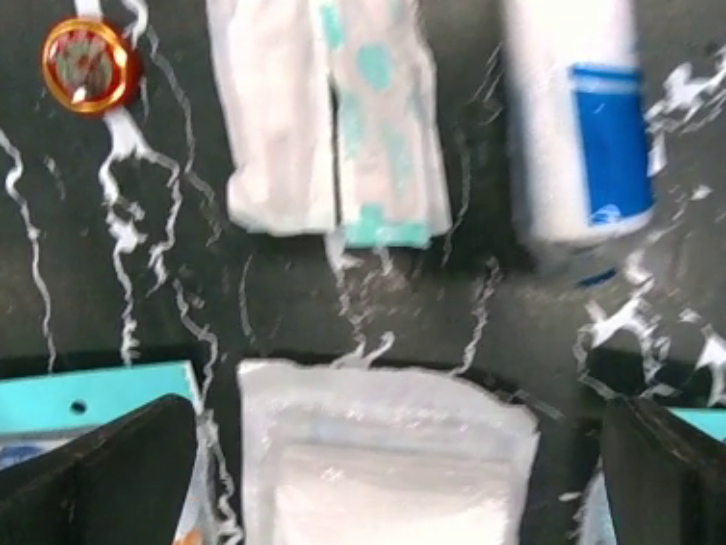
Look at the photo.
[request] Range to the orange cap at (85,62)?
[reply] 221 mm.
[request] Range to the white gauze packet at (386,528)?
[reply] 245 mm.
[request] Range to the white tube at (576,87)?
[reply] 183 mm.
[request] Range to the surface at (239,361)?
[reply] 249 mm.
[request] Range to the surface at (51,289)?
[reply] 250 mm.
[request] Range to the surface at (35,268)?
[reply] 248 mm.
